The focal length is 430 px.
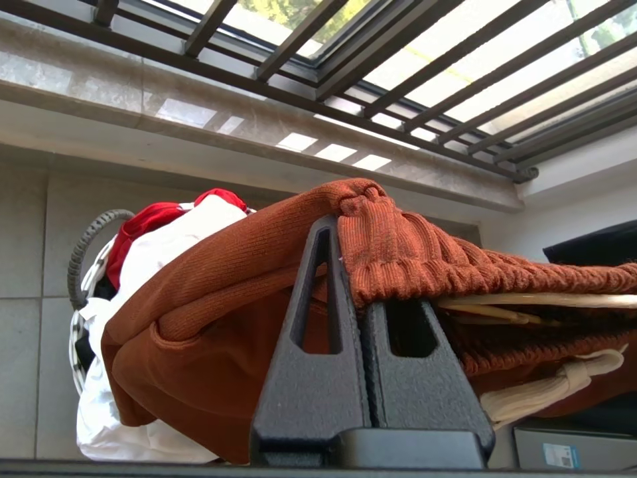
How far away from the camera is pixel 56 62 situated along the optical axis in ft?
1.96

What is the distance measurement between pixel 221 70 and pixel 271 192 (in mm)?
362

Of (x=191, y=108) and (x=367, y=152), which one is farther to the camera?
(x=367, y=152)

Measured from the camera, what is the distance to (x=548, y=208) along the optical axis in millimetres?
1459

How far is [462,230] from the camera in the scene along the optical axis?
64.98 inches

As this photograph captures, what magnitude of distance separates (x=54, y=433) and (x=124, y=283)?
1.398 ft

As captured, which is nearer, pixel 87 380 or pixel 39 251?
pixel 87 380

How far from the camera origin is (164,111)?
68.9cm

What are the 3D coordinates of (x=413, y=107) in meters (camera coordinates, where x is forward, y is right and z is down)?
(1.017, 0.223, -0.308)

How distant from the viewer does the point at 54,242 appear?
80.8 cm

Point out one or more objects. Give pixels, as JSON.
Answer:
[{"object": "laundry basket", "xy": [75, 264]}]

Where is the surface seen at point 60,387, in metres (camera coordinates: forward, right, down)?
(0.752, -0.462, 0.265)

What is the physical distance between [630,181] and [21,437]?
1.62 metres

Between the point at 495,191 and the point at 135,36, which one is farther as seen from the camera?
the point at 495,191

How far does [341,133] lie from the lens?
0.95 meters

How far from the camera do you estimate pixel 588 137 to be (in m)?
1.28

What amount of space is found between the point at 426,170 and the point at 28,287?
937mm

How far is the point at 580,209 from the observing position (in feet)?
4.54
